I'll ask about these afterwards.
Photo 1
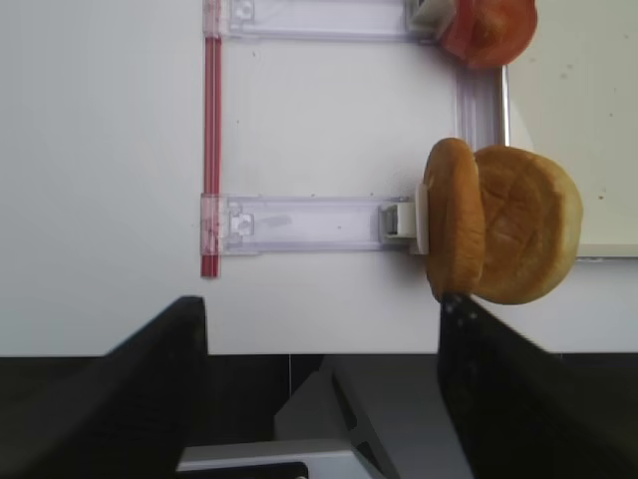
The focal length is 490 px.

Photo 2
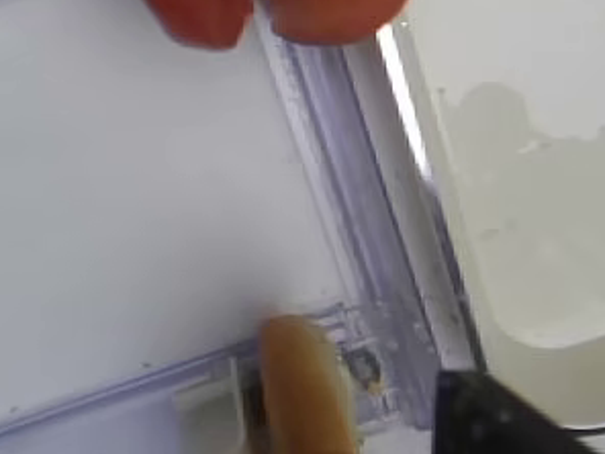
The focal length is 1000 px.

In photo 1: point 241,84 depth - 32 centimeters.
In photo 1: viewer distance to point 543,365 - 8 centimeters.
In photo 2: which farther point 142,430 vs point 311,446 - Point 142,430.
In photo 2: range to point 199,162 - 24 centimeters.
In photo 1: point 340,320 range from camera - 31 centimeters.
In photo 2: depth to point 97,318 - 26 centimeters.
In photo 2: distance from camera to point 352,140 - 25 centimeters.
